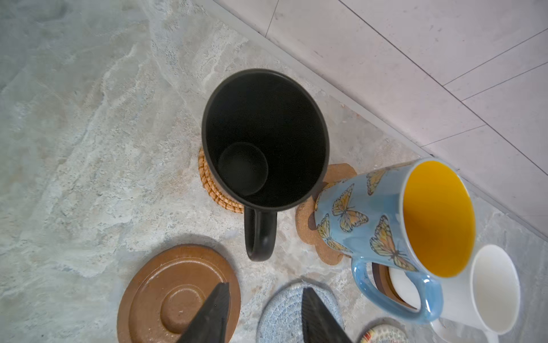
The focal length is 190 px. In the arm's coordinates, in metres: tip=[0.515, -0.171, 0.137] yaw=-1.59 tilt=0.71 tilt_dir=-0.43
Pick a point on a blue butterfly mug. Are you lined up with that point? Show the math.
Blue butterfly mug: at (394, 217)
Where the gripper would land if it went straight down: (225, 252)
Offset right in the picture ≈ 0.101 m
Offset up in the picture ≈ 0.034 m
Picture right, in the arm's axes = (cos(yaw), sin(yaw)) = (cos(-1.59), sin(-1.59)) = (-0.019, -1.000)
Picture up, in the arm's axes = (-sin(yaw), cos(yaw)) = (1.000, -0.019)
Move = offset right × picture right + offset up × picture up = 0.101 × (-0.019, -1.000) + 0.034 × (1.000, -0.019) = (0.032, -0.102) m
New position = tip + move = (0.515, -0.171) + (0.032, -0.102) = (0.547, -0.273) m
Distance to move = √(0.032² + (-0.102)²) = 0.107 m
Lined up (within 0.02 m)? 0.107 ≥ 0.02, so no
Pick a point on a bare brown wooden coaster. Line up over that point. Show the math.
Bare brown wooden coaster: at (168, 291)
Where the gripper would land if it went straight down: (225, 252)
Offset right in the picture ≈ -0.054 m
Offset up in the picture ≈ -0.029 m
Picture right, in the arm's axes = (cos(yaw), sin(yaw)) = (cos(-1.59), sin(-1.59)) = (-0.019, -1.000)
Picture up, in the arm's axes = (-sin(yaw), cos(yaw)) = (1.000, -0.019)
Move = offset right × picture right + offset up × picture up = -0.054 × (-0.019, -1.000) + (-0.029) × (1.000, -0.019) = (-0.028, 0.055) m
New position = tip + move = (0.515, -0.171) + (-0.028, 0.055) = (0.487, -0.116) m
Distance to move = √((-0.028)² + 0.055²) = 0.062 m
Already lined up (within 0.02 m)? 0.062 ≥ 0.02, so no
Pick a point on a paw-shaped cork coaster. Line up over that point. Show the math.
Paw-shaped cork coaster: at (339, 172)
Where the gripper would land if it went straight down: (225, 252)
Offset right in the picture ≈ 0.151 m
Offset up in the picture ≈ 0.092 m
Picture right, in the arm's axes = (cos(yaw), sin(yaw)) = (cos(-1.59), sin(-1.59)) = (-0.019, -1.000)
Picture up, in the arm's axes = (-sin(yaw), cos(yaw)) = (1.000, -0.019)
Move = offset right × picture right + offset up × picture up = 0.151 × (-0.019, -1.000) + 0.092 × (1.000, -0.019) = (0.089, -0.153) m
New position = tip + move = (0.515, -0.171) + (0.089, -0.153) = (0.604, -0.324) m
Distance to move = √(0.089² + (-0.153)²) = 0.177 m
Already lined up (within 0.02 m)? 0.177 ≥ 0.02, so no
